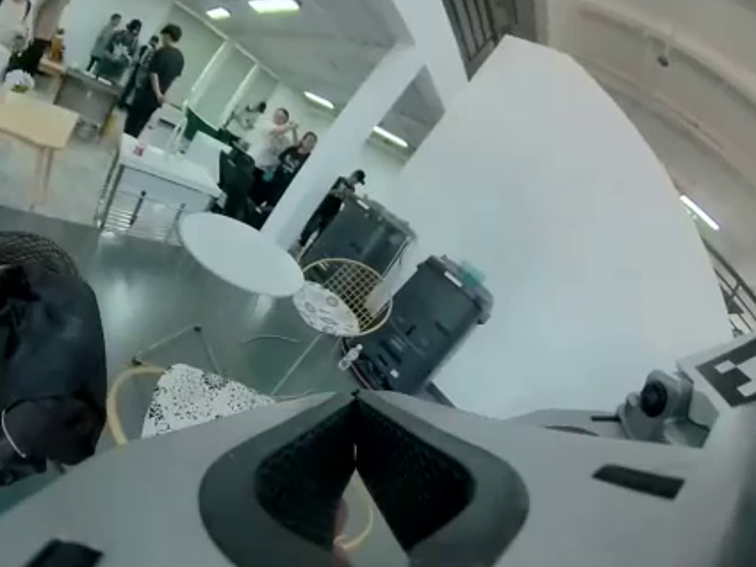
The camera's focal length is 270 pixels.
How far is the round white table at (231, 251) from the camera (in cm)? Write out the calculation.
Actual size: about 50.0 cm
Edges: (178, 224), (303, 287)
Size in pixels = sqrt((303 - 178)^2 + (287 - 224)^2) = 140 px
Distance from the camera = focal length * actual size / size in pixels = 270 * 50.0 / 140 = 96.4 cm
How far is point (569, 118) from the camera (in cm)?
222.9
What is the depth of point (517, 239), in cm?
241.5
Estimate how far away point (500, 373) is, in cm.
230.9
